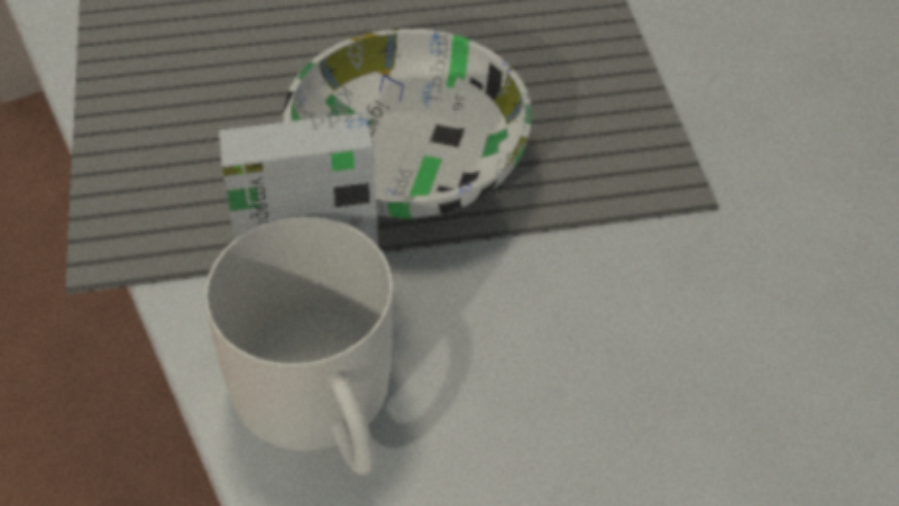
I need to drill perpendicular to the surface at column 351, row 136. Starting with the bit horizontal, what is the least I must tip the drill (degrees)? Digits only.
90
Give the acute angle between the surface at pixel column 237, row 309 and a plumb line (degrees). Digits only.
2
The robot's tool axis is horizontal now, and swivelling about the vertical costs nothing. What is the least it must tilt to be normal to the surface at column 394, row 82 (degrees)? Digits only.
48
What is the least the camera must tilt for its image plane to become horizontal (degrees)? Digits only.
39
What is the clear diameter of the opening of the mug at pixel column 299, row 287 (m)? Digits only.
0.095
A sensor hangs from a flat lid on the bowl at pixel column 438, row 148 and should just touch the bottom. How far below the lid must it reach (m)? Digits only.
0.044
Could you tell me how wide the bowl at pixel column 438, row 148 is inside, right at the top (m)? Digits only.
0.152
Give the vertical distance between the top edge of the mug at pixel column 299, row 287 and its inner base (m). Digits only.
0.081
